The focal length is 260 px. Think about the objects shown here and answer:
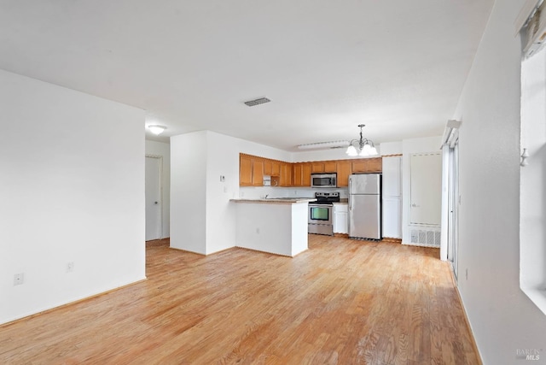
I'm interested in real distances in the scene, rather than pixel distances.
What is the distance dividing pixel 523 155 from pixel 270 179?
620 centimetres

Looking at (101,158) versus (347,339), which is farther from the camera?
(101,158)

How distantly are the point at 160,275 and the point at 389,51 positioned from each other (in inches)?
156

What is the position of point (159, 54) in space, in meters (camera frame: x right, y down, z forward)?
(-0.97, -1.09, 2.20)

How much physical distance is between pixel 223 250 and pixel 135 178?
237 centimetres

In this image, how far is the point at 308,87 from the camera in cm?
289

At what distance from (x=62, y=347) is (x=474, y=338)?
339 cm

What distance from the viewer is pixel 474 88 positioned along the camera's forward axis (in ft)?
7.28

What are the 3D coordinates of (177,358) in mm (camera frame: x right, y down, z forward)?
(-727, 1343, 1979)

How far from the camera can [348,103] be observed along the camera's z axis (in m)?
3.43

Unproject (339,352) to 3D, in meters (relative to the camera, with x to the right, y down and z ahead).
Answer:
(0.52, 1.33, 2.03)

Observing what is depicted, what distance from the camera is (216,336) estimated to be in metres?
2.28

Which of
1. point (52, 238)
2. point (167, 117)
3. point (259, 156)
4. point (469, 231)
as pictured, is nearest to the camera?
point (469, 231)

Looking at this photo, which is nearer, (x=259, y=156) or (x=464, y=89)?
(x=464, y=89)

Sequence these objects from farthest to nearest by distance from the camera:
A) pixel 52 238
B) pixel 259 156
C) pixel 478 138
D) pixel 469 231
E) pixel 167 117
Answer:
pixel 259 156, pixel 167 117, pixel 52 238, pixel 469 231, pixel 478 138

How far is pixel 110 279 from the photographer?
10.9 ft

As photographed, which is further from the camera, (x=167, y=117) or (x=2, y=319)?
(x=167, y=117)

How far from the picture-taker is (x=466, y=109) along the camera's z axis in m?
2.64

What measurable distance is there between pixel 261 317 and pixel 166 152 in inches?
203

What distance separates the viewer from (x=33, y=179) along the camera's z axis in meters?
2.71

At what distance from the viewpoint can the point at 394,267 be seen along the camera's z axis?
418cm

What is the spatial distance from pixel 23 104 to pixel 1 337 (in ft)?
7.19

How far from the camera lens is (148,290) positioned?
3.31 metres
